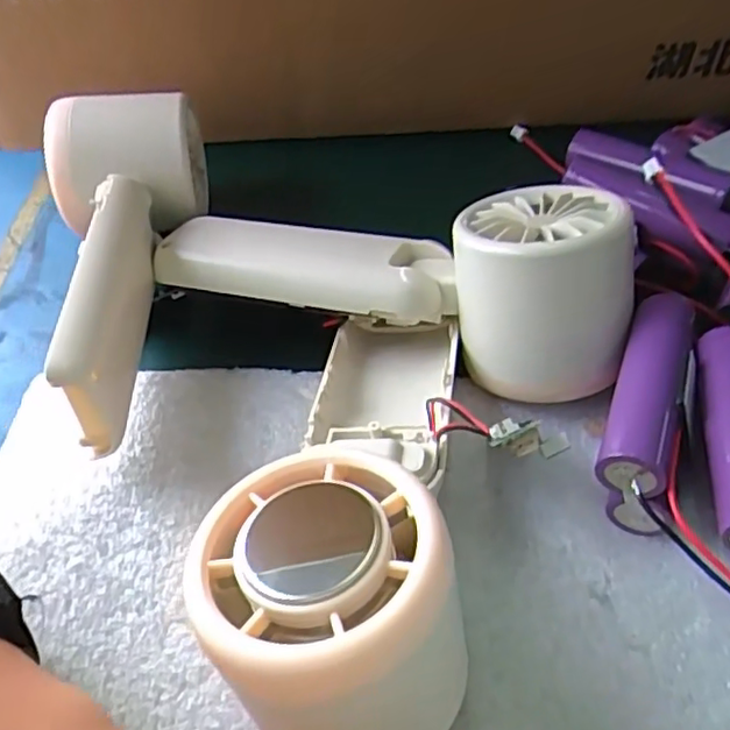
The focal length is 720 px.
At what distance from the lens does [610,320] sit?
21.7 cm

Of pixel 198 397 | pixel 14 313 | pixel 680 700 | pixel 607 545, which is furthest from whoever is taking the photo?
pixel 14 313

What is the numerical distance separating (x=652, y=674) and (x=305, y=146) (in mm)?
277

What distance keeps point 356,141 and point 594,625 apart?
25.1cm

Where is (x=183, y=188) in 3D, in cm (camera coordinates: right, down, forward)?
(-7.2, -7.0, 28.4)

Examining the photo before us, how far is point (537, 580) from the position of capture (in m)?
0.202

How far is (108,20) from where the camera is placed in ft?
1.006

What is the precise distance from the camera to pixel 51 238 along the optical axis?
1425 millimetres

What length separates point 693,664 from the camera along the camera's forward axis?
186mm

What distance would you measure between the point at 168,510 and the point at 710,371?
16.7cm

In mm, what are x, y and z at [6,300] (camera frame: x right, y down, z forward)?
(-649, -116, 1300)

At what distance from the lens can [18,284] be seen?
52.47 inches

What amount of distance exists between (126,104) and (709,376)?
0.240m

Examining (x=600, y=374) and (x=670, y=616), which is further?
(x=600, y=374)

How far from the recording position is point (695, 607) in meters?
0.195

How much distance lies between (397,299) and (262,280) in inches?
1.94

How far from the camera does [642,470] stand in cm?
19.1

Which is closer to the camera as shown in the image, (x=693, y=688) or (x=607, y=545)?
(x=693, y=688)

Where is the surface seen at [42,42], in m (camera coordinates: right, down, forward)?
(-0.141, -0.141, 0.313)

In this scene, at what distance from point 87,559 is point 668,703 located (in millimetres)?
165

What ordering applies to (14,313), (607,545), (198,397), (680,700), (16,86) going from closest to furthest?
(680,700) → (607,545) → (198,397) → (16,86) → (14,313)

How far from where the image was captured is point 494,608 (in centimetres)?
19.6

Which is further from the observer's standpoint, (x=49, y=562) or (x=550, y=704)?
(x=49, y=562)
